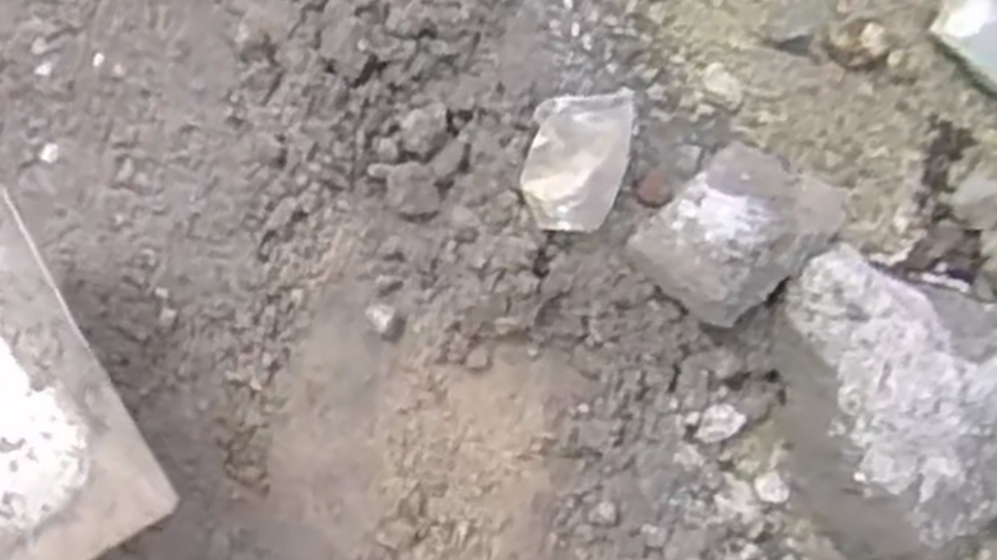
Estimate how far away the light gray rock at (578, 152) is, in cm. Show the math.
Opposite edges: (578, 95), (578, 233)
True size ≈ 9.1 cm
Size in pixels = 233 - 95 = 138 px
Focal length ≈ 1160 px
Distance from the camera = focal length · true size / size in pixels = 1160 · 9.1 / 138 = 76.5 cm
